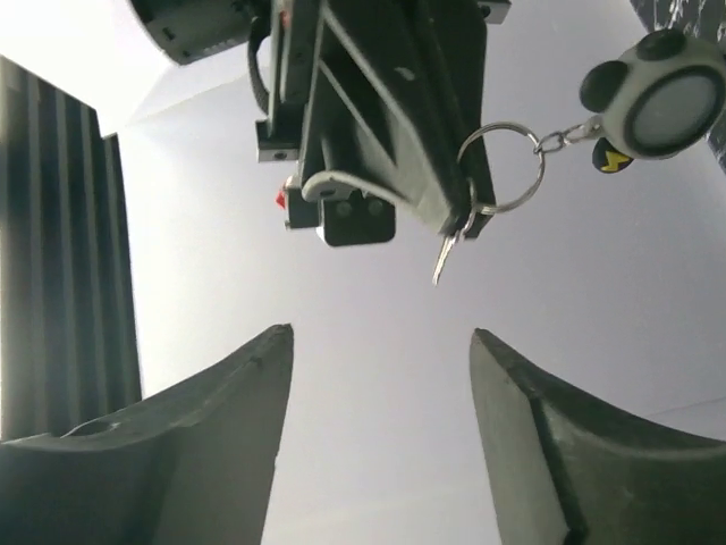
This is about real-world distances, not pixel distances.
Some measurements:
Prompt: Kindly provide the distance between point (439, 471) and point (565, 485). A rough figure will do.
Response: 66 centimetres

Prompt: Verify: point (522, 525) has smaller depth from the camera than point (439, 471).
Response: yep

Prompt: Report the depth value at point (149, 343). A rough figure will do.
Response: 87 centimetres

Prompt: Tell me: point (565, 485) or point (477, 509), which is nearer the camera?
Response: point (565, 485)

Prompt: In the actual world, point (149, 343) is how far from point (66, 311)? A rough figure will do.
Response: 106 centimetres

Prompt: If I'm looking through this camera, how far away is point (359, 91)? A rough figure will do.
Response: 16 centimetres

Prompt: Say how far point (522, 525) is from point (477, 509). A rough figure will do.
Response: 64 centimetres

